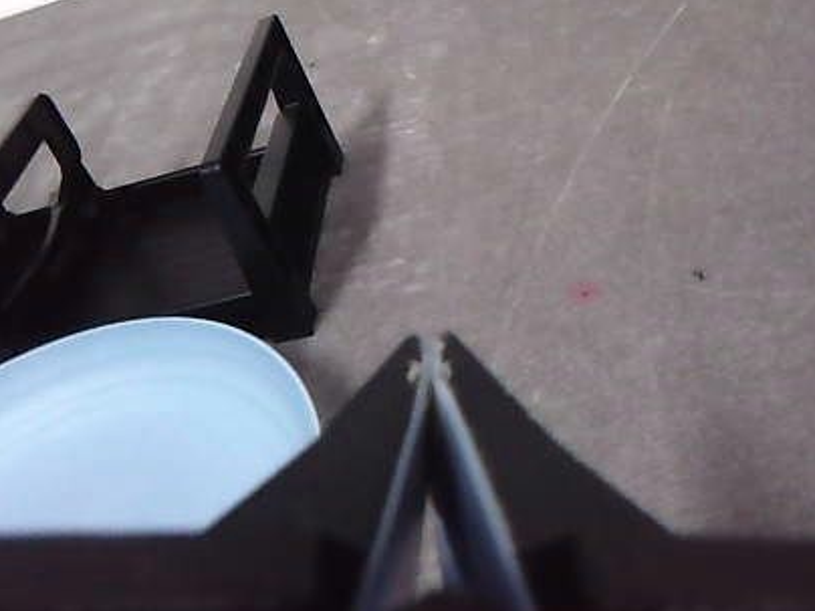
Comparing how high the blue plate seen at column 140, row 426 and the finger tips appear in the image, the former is lower.
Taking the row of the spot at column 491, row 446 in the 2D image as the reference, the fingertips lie above it.
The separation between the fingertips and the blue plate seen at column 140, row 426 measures 22.3 centimeters.
